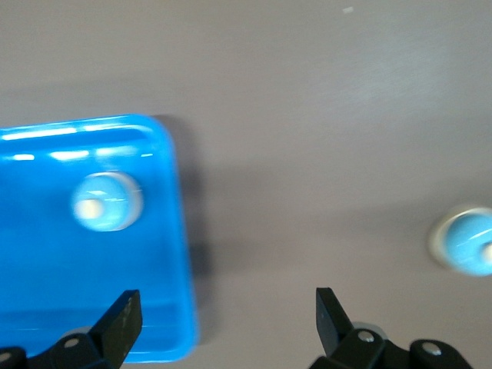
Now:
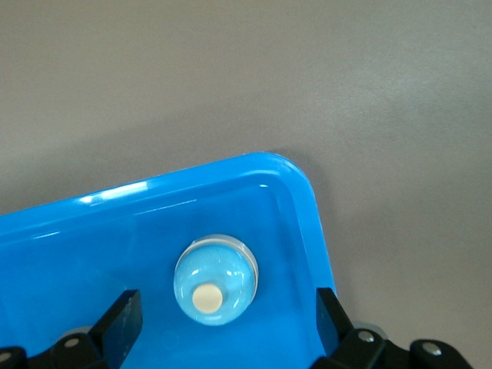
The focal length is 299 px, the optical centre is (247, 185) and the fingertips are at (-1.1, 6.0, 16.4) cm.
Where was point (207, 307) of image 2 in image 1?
[87, 214]
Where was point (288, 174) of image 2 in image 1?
[155, 131]
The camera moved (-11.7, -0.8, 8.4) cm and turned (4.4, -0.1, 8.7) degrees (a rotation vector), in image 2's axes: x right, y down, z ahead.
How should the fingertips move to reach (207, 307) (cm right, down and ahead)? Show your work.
Same point in image 1: (87, 214)
Lens distortion: small
Corrected for the turn = (87, 214) rotated by (-4.4, 0.1, -8.7) degrees = (94, 262)
Disparity in x = 94 - 207 = -113 px
Pixels from centre = 94 - 247 = -153 px
Depth = (focal length × move right - pixels from centre × move ahead) / disparity = (299 × (-11.7) - (-153) × 8.4) / (-113) = (-3498.3 - (-1285.2)) / (-113) = -2213.1 / (-113) = 19.6 cm
Right of the camera = (x - centre x) × depth / focal length = (207 - 247) × 19.6 / 299 = -2.6 cm
Down from the camera = (y - centre y) × depth / focal length = (307 - 185) × 19.6 / 299 = 8.0 cm
From the fingertips = (right, down, depth) - fingertips = (-2.6, 8.0, 19.6) - (-1.1, 6.0, 16.4) = (-1.5, 2.0, 3.2) cm
Between the fingers? no
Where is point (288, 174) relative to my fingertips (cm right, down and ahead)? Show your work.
Same point in image 1: (155, 131)
Lens distortion: small
Corrected for the turn = (155, 131) rotated by (-4.4, 0.1, -8.7) degrees = (151, 169)
Disparity in x = 151 - 288 = -137 px
Pixels from centre = 151 - 247 = -96 px
Depth = (focal length × move right - pixels from centre × move ahead) / disparity = (299 × (-11.7) - (-96) × 8.4) / (-137) = (-3498.3 - (-806.4)) / (-137) = -2691.9 / (-137) = 19.6 cm
Right of the camera = (x - centre x) × depth / focal length = (288 - 247) × 19.6 / 299 = 2.7 cm
Down from the camera = (y - centre y) × depth / focal length = (174 - 185) × 19.6 / 299 = -0.7 cm
From the fingertips = (right, down, depth) - fingertips = (2.7, -0.7, 19.6) - (-1.1, 6.0, 16.4) = (3.8, -6.7, 3.2) cm
Between the fingers? no
